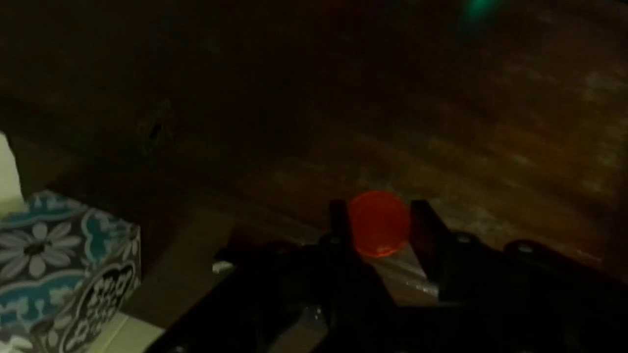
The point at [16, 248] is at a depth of 30.9 cm.
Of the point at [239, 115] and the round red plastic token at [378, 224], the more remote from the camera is the point at [239, 115].
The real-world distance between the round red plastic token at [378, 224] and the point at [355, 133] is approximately 17.7 cm.
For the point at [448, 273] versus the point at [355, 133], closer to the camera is the point at [448, 273].
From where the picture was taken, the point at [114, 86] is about 34.4 cm away.
